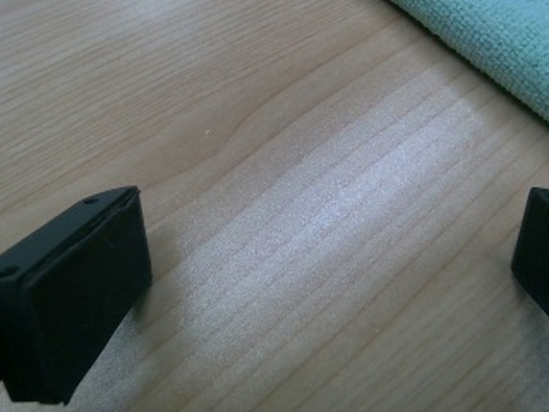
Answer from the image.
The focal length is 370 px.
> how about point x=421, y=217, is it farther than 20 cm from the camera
no
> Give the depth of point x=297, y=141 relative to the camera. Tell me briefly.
I'd say 11.1 cm.
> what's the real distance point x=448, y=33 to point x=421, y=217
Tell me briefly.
About 6.5 cm apart.
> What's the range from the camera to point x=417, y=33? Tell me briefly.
Around 12.5 cm.
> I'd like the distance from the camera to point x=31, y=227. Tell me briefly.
It's roughly 10.6 cm from the lens.
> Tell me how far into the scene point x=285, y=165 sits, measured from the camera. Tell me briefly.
10.8 cm.
